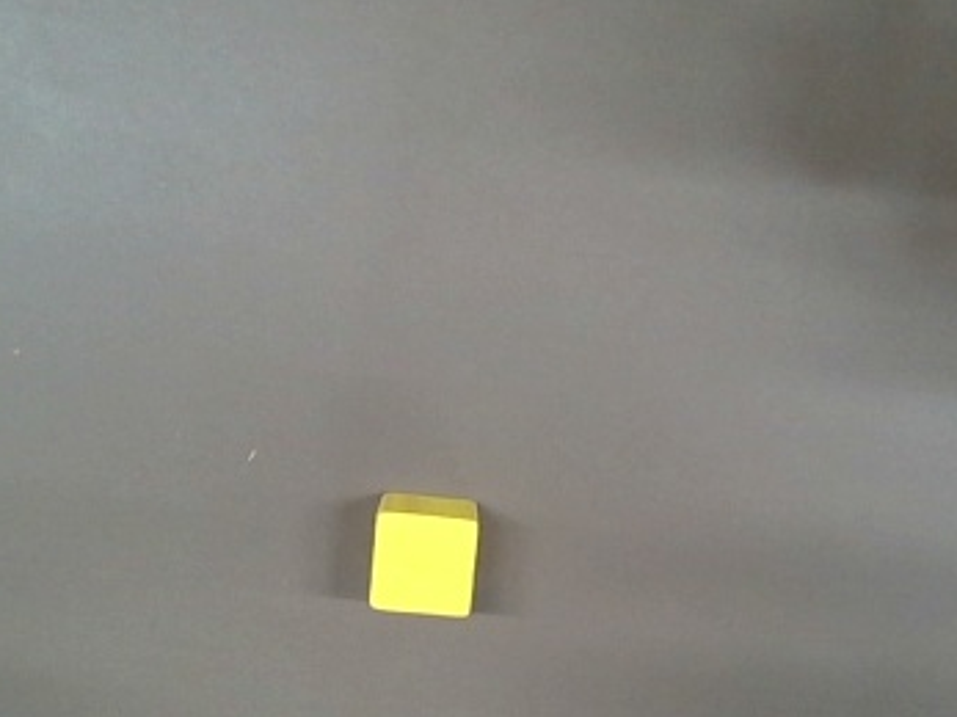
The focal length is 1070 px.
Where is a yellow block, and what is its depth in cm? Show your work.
Location: (423, 563)
Edge pixels: (373, 551), (475, 559)
Span in the image = √((475 - 373)² + (559 - 551)²) = 102 px
Actual span ≈ 4.9 cm
Distance = focal length · actual span / span in the image = 1070 · 4.9 / 102 = 51.4 cm
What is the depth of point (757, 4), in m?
0.536
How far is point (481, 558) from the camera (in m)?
0.570
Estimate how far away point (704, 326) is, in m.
0.558
